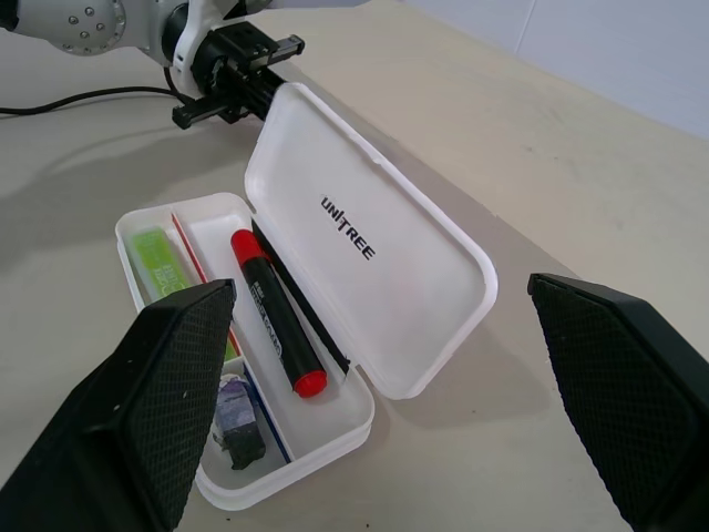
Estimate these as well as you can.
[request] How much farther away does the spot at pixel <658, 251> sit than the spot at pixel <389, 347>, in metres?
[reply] 0.168 m.
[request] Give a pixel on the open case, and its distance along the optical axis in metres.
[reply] <334, 433>, 0.221 m
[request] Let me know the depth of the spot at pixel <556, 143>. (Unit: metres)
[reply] 0.498 m.
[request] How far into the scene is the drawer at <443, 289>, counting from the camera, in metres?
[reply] No drawer visible.
